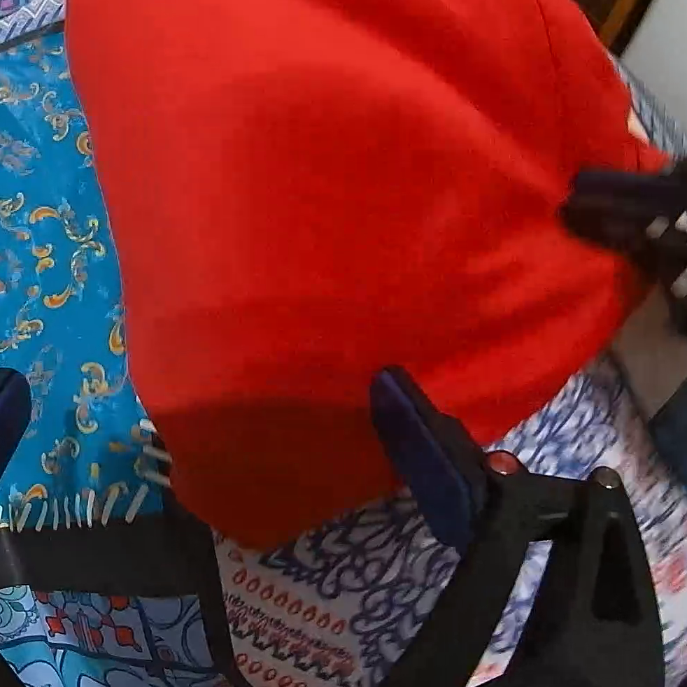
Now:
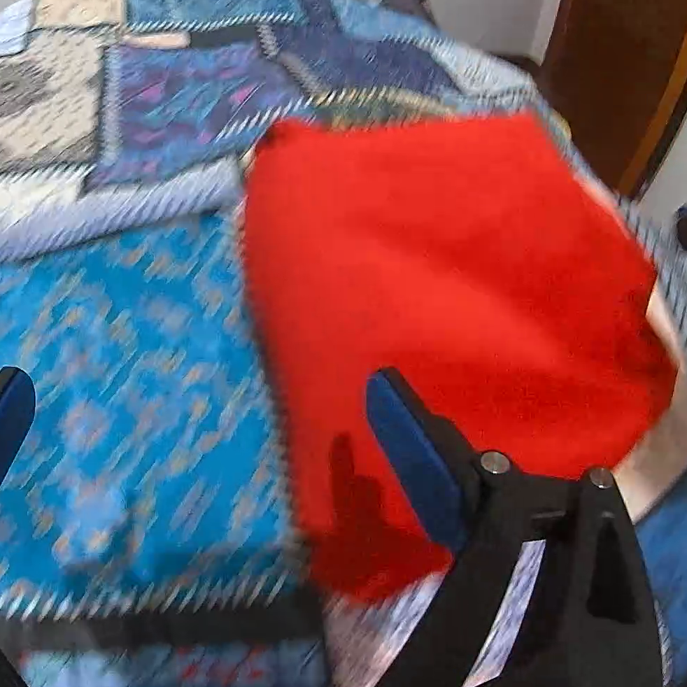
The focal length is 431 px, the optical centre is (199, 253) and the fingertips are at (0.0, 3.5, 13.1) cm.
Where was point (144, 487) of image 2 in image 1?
out of view
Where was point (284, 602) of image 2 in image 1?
[151, 524]
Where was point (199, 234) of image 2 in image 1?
[49, 48]
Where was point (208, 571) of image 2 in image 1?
[58, 480]
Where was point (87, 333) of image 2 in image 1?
out of view
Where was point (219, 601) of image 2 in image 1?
[73, 515]
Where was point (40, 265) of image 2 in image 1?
out of view
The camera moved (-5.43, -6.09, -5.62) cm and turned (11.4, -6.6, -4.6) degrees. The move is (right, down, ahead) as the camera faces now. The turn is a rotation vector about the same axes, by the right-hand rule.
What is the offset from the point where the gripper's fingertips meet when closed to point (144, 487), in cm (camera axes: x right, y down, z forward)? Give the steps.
Match in image 1: out of view, so can't triangulate
Depth by eye ~ 23.7 cm
Right of the camera ~ -3.4 cm
Down from the camera ~ 14.5 cm
Offset = (right, down, depth) - fingertips = (-3.4, 14.5, 23.7) - (0.0, 3.5, 13.1) = (-3.4, 11.0, 10.6) cm
Would the fingertips close on that exact spot? no
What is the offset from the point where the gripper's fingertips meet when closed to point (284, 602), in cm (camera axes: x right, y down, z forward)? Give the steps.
Match in image 1: (151, 524)
Lens distortion: too large to triangulate
Depth by eye ~ 16.2 cm
Right of the camera ~ 4.3 cm
Down from the camera ~ 17.7 cm
Offset = (right, down, depth) - fingertips = (4.3, 17.7, 16.2) - (0.0, 3.5, 13.1) = (4.3, 14.2, 3.1) cm
Would the fingertips close on that exact spot? no
